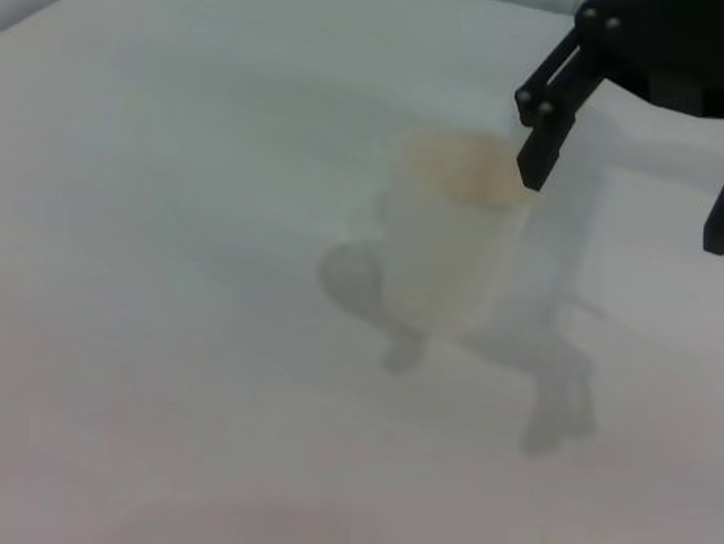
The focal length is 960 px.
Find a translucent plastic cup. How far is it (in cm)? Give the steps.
Position in the image: (452, 170)
Opposite edges: (430, 335), (474, 133)
Span in the image = sqrt((474 - 430)^2 + (335 - 133)^2) = 207 px
Actual span ≈ 9.7 cm
Distance = focal length * actual span / span in the image = 960 * 9.7 / 207 = 45.0 cm
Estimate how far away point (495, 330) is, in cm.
44.6
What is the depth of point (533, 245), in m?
0.513
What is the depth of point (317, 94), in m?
0.638
